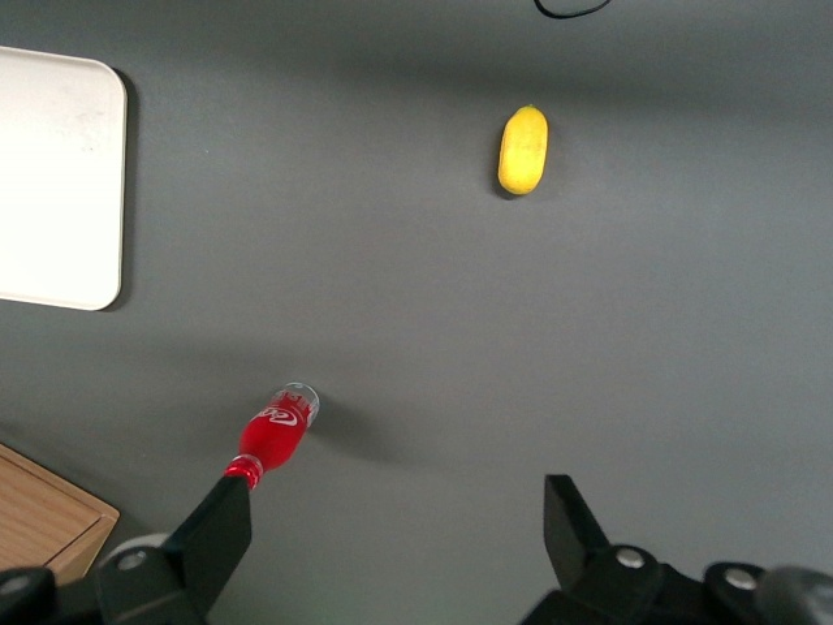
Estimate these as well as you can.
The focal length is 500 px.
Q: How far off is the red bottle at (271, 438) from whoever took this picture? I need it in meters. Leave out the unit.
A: 0.462
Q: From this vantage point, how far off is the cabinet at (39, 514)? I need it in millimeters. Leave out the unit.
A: 551
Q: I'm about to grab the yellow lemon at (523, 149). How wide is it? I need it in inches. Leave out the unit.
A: 1.8
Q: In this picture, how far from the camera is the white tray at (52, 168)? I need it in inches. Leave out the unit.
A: 21.5
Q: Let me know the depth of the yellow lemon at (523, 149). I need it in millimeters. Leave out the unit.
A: 498
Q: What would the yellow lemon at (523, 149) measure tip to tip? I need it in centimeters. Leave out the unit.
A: 9.1
